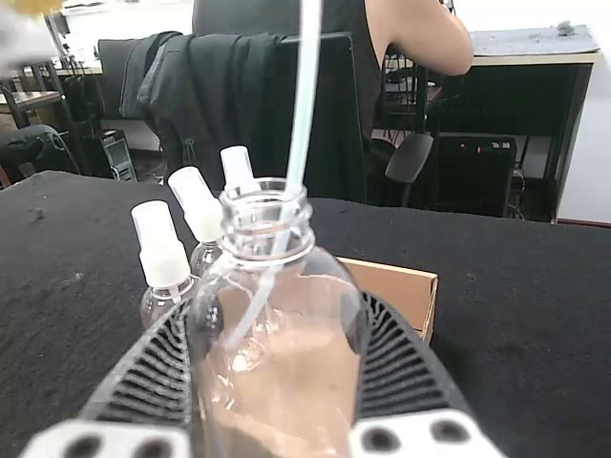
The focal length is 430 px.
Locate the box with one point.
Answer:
[401,287]

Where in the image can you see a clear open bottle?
(278,316)

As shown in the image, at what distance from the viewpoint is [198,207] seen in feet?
0.844
